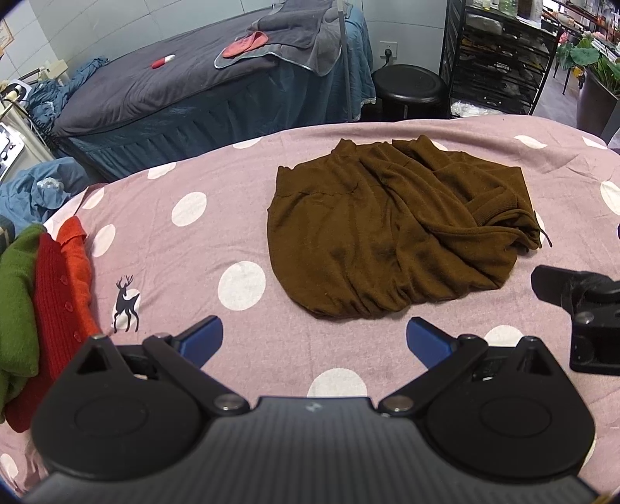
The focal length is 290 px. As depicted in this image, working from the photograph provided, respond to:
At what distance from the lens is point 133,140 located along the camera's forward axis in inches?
34.93

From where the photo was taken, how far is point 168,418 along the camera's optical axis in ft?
0.162

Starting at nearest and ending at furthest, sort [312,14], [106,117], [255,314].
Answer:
[255,314], [312,14], [106,117]

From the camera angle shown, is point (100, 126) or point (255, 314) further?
point (100, 126)

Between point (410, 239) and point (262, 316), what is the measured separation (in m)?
0.189

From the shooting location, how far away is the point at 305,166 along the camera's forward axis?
16.22 inches

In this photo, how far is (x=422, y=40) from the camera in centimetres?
96.0

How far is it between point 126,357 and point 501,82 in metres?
1.090

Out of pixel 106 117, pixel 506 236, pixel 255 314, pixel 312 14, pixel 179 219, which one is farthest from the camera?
pixel 106 117

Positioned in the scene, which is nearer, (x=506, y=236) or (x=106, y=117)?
(x=506, y=236)

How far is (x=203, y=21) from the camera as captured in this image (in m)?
0.977

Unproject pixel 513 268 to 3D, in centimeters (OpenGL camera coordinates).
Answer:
(24.2, -2.0, -28.4)

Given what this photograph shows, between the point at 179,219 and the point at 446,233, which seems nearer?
the point at 446,233

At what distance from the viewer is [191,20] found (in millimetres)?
963

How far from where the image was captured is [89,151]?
2.972ft

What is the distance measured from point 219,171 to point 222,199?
69 millimetres

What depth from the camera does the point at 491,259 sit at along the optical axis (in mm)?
271

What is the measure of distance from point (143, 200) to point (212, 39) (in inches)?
29.92

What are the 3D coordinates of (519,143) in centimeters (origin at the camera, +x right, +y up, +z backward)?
(32.2, 16.9, -33.7)

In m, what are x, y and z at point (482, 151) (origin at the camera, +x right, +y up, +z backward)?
(0.265, 0.157, -0.370)

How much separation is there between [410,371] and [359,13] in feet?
3.661

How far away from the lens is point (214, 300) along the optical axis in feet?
1.124

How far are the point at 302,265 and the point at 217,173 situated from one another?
0.802 feet
